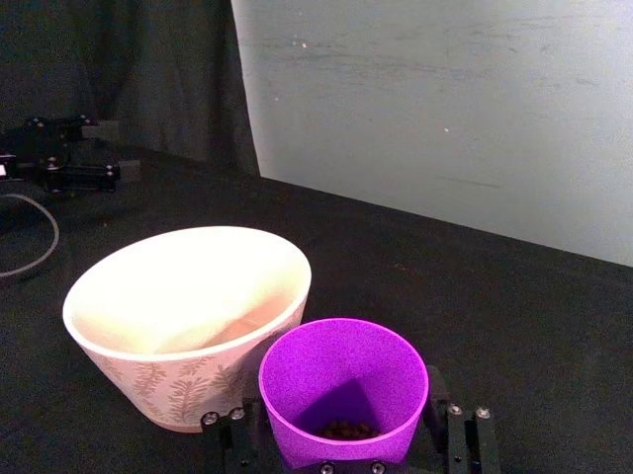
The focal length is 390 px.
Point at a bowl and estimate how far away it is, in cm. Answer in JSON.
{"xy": [179, 386], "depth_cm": 17.4}
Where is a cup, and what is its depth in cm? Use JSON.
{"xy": [341, 386], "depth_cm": 16.5}
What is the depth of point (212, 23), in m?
0.800
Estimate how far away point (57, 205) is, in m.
0.518
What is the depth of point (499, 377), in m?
0.256
